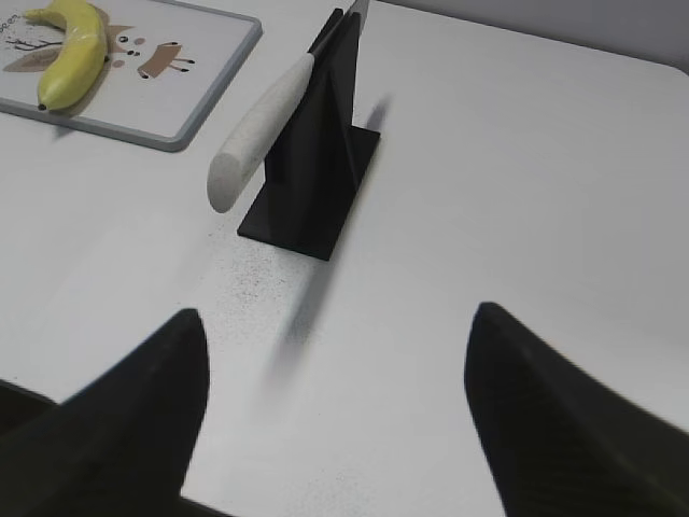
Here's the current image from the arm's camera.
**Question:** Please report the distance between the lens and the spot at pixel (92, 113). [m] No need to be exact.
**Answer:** 0.49m

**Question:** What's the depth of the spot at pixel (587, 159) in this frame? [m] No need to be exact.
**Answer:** 0.49m

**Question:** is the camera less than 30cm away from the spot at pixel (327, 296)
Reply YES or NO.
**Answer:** NO

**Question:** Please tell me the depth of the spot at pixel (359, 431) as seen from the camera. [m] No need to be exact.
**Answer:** 0.34m

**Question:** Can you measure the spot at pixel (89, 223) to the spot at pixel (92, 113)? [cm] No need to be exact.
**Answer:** 13cm

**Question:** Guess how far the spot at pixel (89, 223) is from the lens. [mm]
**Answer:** 425mm

